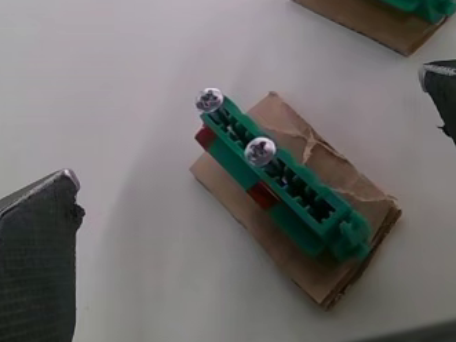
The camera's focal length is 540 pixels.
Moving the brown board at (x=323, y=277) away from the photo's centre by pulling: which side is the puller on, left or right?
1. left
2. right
2. right
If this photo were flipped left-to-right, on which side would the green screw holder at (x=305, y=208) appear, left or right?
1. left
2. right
1. left
